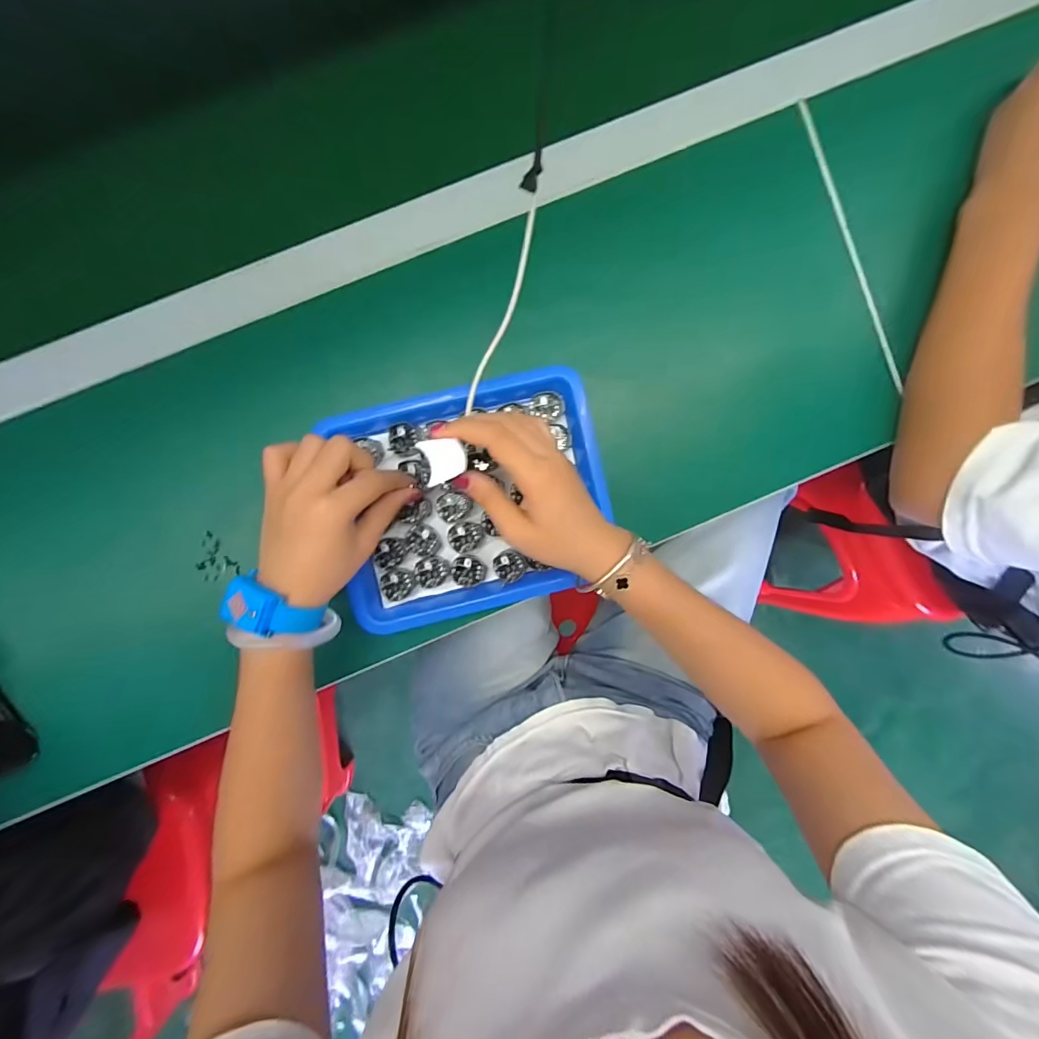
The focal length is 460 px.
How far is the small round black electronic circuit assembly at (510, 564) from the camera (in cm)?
37.8
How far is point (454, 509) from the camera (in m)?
0.373
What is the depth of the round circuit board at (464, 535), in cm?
37.6
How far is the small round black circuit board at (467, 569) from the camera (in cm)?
37.8
